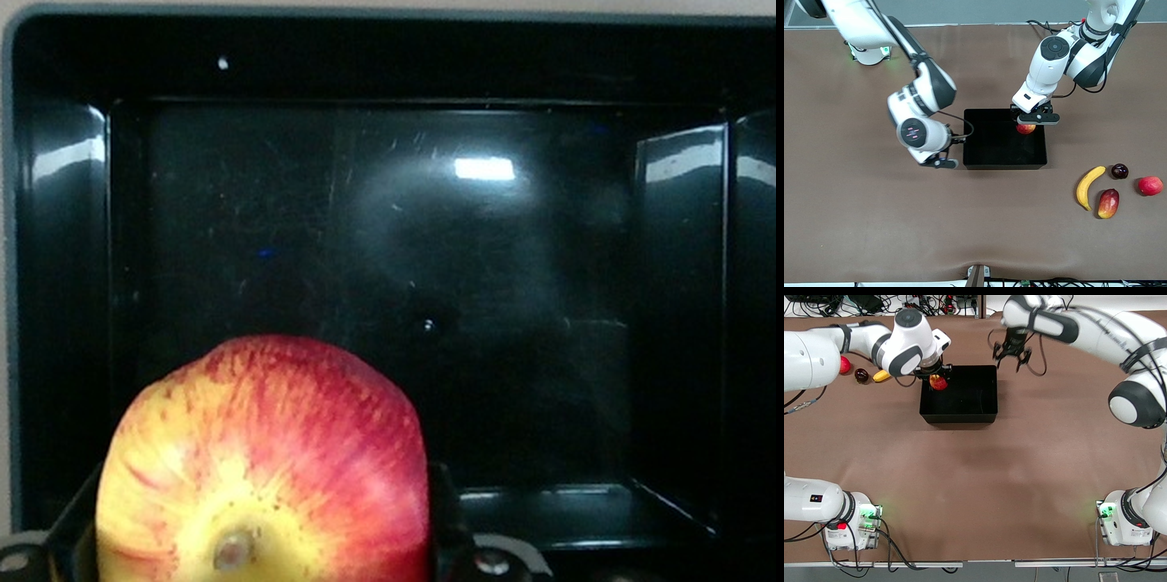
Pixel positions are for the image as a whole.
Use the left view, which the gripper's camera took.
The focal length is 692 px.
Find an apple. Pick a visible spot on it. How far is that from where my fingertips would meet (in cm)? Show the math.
Where the fingertips would meet: pixel (271, 519), depth ≈ 16.4 cm
Apple: pixel (262, 510), depth ≈ 12.0 cm
Ahead = object depth - fingertip depth = 12.0 - 16.4 = -4.4 cm
Right of the fingertips ≈ 0.1 cm
Down from the fingertips ≈ -1.8 cm
Total distance = sqrt(ahead^2 + right^2 + down^2) = sqrt((-4.4)^2 + 0.1^2 + (-1.8)^2) = 4.8 cm
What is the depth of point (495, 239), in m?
0.334
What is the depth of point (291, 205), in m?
0.328
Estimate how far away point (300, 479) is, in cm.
12.0
